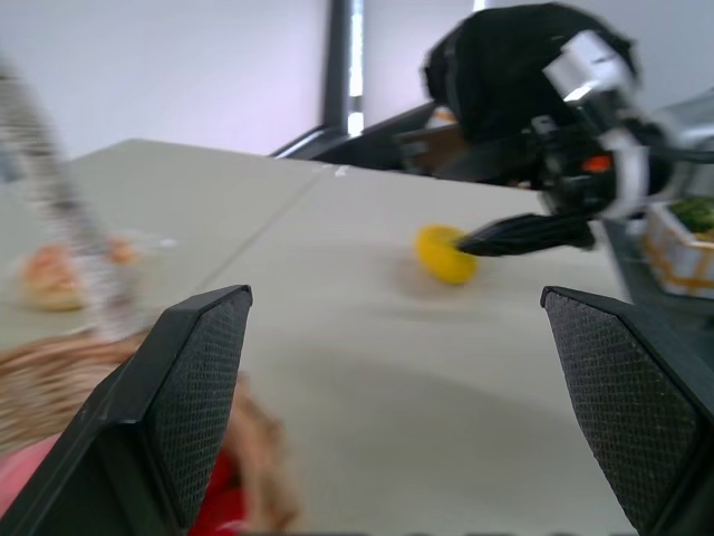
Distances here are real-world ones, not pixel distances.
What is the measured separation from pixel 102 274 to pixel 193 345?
0.130m

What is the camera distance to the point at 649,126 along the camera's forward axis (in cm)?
25.6

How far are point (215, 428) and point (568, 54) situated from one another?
28.9 centimetres

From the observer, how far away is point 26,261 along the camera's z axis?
38.4cm

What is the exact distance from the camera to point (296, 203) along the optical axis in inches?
22.71

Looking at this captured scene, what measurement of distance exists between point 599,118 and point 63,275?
0.435m

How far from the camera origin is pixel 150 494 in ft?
0.202

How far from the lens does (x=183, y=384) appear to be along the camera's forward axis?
6.7 centimetres

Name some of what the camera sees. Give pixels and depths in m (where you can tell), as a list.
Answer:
- lemon [443, 252]: 0.397 m
- basket wall [57, 381]: 0.215 m
- red fruit [218, 504]

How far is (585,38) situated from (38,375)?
35.7 cm

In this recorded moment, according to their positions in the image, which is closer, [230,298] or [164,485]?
[164,485]

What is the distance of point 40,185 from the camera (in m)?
0.149

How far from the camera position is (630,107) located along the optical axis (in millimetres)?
254

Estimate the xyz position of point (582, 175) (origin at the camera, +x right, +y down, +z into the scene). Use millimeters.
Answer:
(135, -56, 260)

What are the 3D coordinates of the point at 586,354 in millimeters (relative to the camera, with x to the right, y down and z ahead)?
(45, 17, 85)

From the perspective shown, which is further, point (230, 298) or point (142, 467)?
point (230, 298)

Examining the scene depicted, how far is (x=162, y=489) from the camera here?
6.2cm
